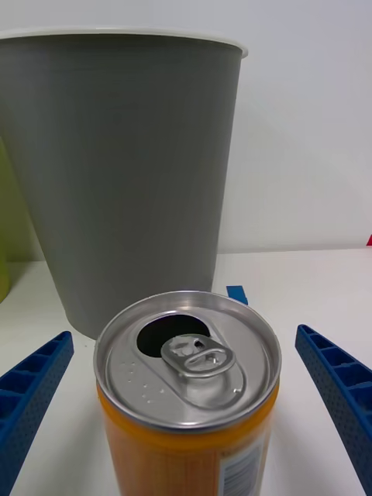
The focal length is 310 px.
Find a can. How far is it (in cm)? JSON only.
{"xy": [177, 393], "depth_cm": 7.2}
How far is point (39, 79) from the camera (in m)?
0.164
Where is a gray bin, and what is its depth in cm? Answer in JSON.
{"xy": [120, 171], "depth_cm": 19.3}
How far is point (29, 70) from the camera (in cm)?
16.3
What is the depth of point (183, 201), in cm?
22.0
